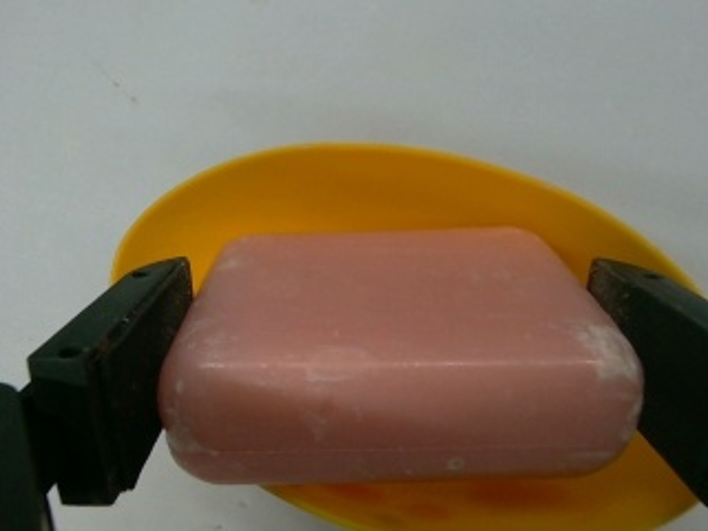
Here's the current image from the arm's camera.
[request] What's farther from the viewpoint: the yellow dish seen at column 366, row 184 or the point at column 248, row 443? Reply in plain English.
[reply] The more distant is the yellow dish seen at column 366, row 184.
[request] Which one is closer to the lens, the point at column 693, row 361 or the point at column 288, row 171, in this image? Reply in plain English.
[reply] The nearer one is the point at column 693, row 361.
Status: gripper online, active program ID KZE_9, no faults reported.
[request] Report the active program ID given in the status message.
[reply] KZE_9
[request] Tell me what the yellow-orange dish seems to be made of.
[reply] It seems to be made of plastic.
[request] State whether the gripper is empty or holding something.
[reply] The gripper is holding something between its jaws.
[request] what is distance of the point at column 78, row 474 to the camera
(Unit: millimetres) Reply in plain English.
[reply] It's roughly 65 millimetres from the lens.
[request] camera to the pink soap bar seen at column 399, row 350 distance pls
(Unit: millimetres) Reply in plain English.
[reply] Close to 69 millimetres.
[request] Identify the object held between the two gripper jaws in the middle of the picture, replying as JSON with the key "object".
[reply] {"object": "bar of soap"}
